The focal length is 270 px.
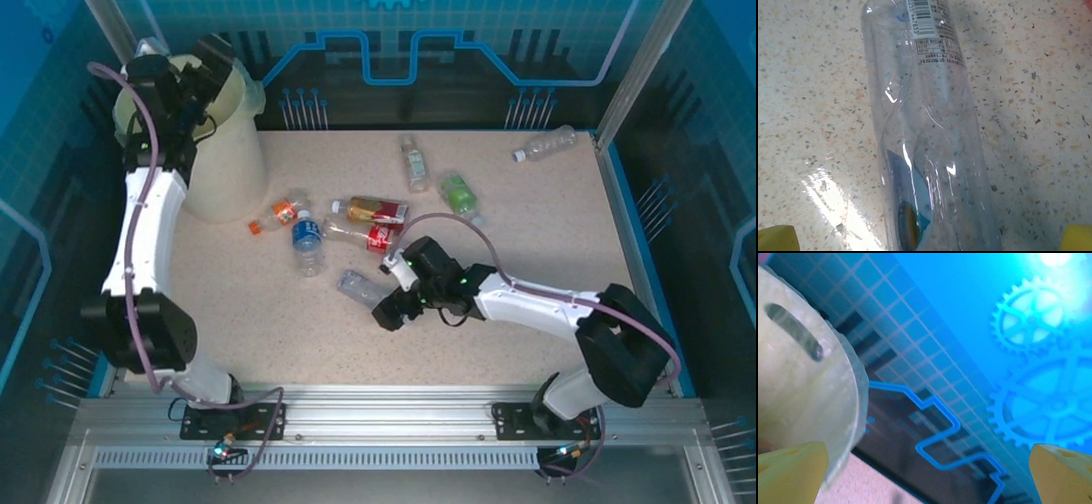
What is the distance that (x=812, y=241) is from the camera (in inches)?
6.68

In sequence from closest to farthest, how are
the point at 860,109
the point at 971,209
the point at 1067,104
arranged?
the point at 971,209 → the point at 1067,104 → the point at 860,109

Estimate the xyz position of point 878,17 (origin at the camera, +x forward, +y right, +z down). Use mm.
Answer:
(142, -25, -56)

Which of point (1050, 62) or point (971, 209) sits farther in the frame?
point (1050, 62)

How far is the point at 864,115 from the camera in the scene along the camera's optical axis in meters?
0.183

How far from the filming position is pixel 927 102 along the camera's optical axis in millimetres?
128

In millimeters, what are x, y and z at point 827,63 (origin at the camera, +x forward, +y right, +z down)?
(199, -72, -46)

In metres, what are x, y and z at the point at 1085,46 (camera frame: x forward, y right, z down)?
(0.166, 0.099, -0.049)

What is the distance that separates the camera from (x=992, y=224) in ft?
0.456

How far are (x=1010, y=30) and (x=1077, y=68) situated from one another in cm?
4.8

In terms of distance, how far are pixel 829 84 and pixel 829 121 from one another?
0.027 metres

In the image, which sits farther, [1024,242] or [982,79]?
[982,79]

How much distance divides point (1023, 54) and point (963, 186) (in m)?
0.098

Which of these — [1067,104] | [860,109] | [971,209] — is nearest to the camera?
[971,209]

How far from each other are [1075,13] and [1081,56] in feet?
0.099

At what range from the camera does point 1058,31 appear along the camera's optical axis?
0.171 metres

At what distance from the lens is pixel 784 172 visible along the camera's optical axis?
0.607 ft

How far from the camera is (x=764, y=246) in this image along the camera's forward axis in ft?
0.245

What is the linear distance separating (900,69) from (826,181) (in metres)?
0.097

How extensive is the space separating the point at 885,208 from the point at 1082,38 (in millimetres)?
161

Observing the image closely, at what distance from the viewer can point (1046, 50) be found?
0.558 ft

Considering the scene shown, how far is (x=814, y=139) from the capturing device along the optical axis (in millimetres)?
186

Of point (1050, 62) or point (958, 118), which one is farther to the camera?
point (1050, 62)
